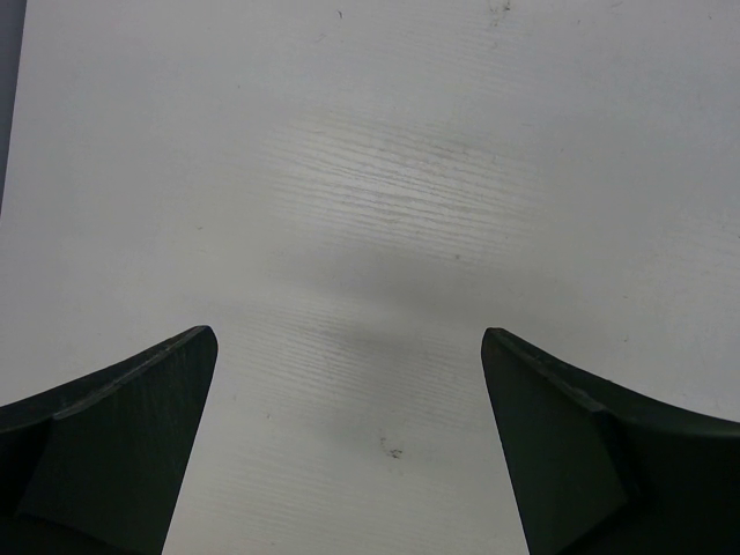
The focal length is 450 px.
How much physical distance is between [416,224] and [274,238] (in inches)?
3.43

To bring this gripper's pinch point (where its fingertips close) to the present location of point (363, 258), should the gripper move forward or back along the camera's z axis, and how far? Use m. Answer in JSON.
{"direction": "forward", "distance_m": 0.125}

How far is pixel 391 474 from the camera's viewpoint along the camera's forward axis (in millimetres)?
287

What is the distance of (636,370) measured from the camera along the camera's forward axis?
267mm

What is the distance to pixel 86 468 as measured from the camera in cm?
8.1

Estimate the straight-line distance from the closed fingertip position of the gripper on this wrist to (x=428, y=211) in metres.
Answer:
0.141

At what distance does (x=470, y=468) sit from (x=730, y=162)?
0.766 feet

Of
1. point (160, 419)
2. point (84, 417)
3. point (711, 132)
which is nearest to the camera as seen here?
point (84, 417)

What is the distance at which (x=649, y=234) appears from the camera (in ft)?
0.851

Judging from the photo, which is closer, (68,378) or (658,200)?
(658,200)

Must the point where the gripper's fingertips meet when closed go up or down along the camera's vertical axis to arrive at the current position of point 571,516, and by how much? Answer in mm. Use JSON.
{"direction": "down", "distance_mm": 28}

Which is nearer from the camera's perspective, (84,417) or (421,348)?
(84,417)

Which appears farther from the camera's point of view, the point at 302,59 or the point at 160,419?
the point at 302,59

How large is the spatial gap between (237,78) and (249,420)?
0.699 ft

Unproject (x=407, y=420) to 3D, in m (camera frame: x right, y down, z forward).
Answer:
(0.027, 0.085, 0.282)

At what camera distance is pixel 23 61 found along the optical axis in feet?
0.919

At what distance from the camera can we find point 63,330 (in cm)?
29.6

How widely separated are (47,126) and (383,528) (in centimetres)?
33.6

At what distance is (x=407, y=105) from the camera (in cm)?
26.4

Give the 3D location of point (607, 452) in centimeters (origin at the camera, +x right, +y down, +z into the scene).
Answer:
(4.0, 2.8, 7.4)

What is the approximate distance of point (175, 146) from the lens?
27.8 centimetres

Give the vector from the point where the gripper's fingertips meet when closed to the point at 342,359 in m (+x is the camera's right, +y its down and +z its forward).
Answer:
(-0.008, 0.029, 0.133)

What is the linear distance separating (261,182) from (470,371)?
0.172m

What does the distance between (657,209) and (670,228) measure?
0.043ft

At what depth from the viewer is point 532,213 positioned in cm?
26.4

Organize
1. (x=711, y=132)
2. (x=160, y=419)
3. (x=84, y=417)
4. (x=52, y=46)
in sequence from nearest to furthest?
(x=84, y=417) < (x=160, y=419) < (x=711, y=132) < (x=52, y=46)

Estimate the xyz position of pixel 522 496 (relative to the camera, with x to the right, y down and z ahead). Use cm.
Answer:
(4.0, 5.4, 11.5)
